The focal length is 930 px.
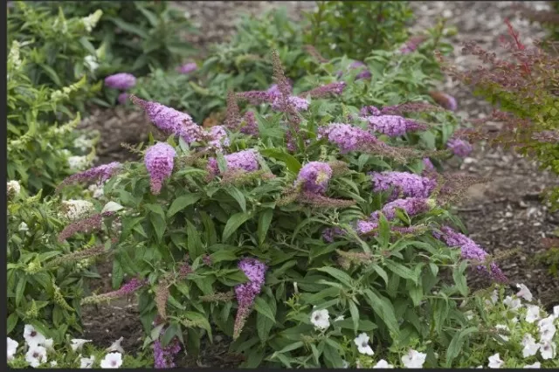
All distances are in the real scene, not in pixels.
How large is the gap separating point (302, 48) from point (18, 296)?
2904 millimetres

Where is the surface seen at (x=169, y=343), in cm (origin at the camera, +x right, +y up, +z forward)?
(-43, -62, 364)

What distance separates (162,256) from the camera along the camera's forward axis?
364cm

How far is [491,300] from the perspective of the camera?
396 centimetres

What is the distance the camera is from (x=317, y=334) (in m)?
3.59

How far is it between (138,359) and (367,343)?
3.02ft

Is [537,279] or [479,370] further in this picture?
[537,279]

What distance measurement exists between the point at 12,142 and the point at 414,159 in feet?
6.69

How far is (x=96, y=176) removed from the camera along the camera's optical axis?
396cm

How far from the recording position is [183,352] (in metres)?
4.04

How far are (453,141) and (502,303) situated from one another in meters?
1.29

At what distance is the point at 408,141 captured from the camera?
4.68m

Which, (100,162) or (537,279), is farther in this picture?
(100,162)

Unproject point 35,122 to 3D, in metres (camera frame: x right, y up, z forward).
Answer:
(-1.32, 0.34, 5.04)

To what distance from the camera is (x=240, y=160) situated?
3646mm

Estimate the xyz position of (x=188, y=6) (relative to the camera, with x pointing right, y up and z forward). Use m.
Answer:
(-0.83, 1.64, 8.48)

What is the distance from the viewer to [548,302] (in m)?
4.39

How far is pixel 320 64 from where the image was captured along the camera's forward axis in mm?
5262

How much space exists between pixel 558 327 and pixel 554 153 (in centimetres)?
83

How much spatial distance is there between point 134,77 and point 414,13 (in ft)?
10.2

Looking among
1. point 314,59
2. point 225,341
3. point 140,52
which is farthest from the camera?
point 140,52

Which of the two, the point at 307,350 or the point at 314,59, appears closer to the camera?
the point at 307,350

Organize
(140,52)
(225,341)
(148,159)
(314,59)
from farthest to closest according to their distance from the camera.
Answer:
(140,52) → (314,59) → (225,341) → (148,159)
